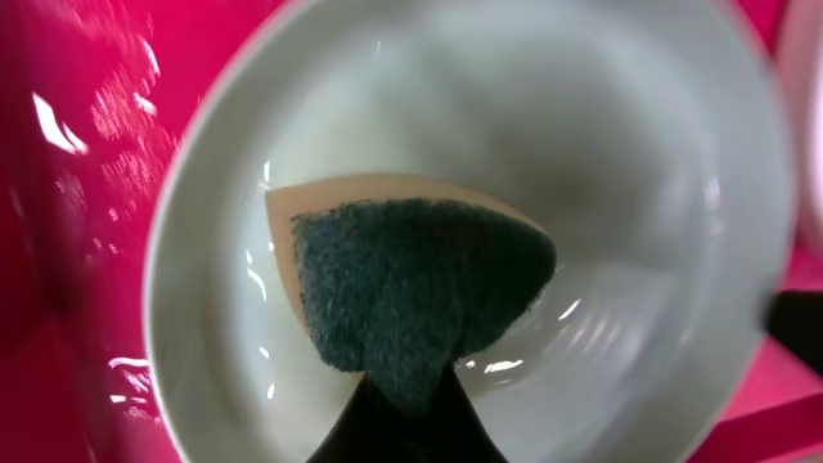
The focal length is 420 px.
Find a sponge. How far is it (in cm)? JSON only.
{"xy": [416, 269], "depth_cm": 8.0}
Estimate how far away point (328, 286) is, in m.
0.078
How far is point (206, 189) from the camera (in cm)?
10.0
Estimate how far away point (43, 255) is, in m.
0.096
